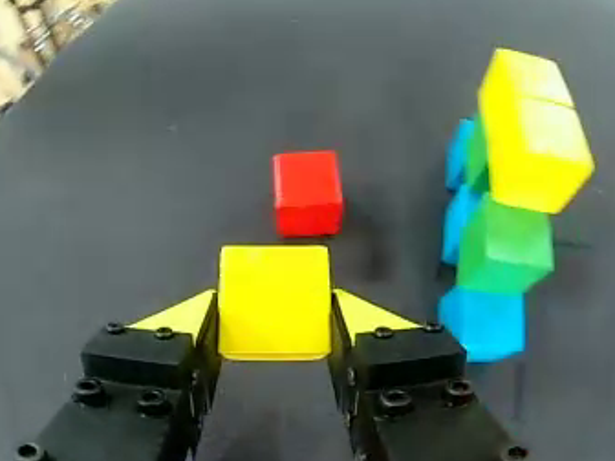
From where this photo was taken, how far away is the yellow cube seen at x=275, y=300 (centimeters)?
It's roughly 10.6cm from the lens.

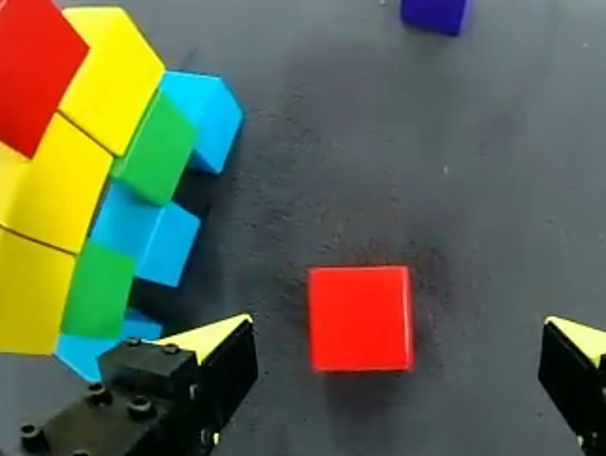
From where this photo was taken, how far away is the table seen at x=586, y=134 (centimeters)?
It's roughly 13.8cm from the lens.

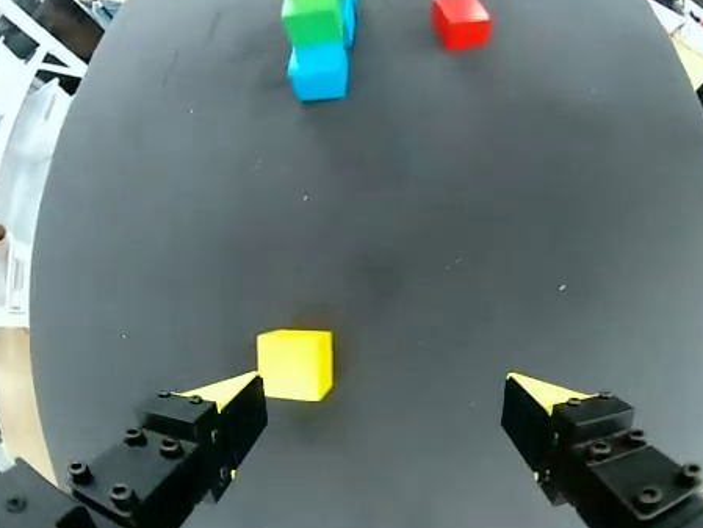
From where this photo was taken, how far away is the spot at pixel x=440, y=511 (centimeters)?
It's roughly 15.1cm from the lens.

